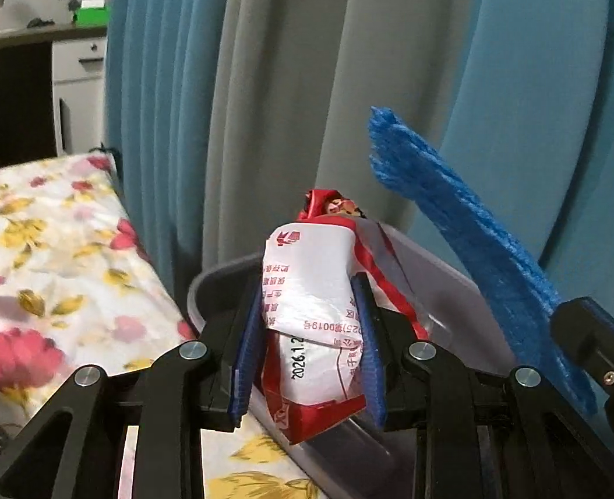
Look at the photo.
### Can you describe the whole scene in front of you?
My black gripper with blue pads is holding a red and white package over a dark grey container. A floral cloth covers the surface on the left, and blue and grey curtains hang behind. A blue fuzzy-looking strip sticks up on the right, and part of a white cabinet shows at the top left.

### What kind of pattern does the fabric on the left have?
It has a floral pattern with pink and red flowers and yellow leaves on a pale background.

### How much distance separates the camera from pixel (316,494)?
Around 18.0 cm

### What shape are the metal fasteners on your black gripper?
The metal fasteners are round.

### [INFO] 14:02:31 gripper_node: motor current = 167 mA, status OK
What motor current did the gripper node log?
The gripper node logged a motor current of 167 mA.

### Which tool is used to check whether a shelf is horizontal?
A spirit level

